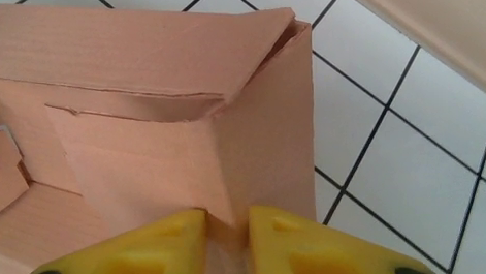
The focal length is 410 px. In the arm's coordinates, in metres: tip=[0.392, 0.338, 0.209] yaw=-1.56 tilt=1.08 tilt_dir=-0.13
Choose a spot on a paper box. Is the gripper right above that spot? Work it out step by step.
Paper box: at (141, 117)
Where the gripper would land: (225, 228)
Error right in the picture ≈ -0.022 m
Error up in the picture ≈ 0.016 m
Picture right, in the arm's axes = (cos(yaw), sin(yaw)) = (cos(-1.56), sin(-1.56)) = (0.011, -1.000)
Picture up, in the arm's axes = (-sin(yaw), cos(yaw)) = (1.000, 0.011)
Move = error right · picture right + error up · picture up = -0.022 · (0.011, -1.000) + 0.016 · (1.000, 0.011) = (0.016, 0.022) m
New position = tip + move = (0.392, 0.338) + (0.016, 0.022) = (0.408, 0.360) m
Distance to move = √(0.016² + 0.022²) = 0.027 m
Lined up (within 0.02 m)? 0.027 ≥ 0.02, so no
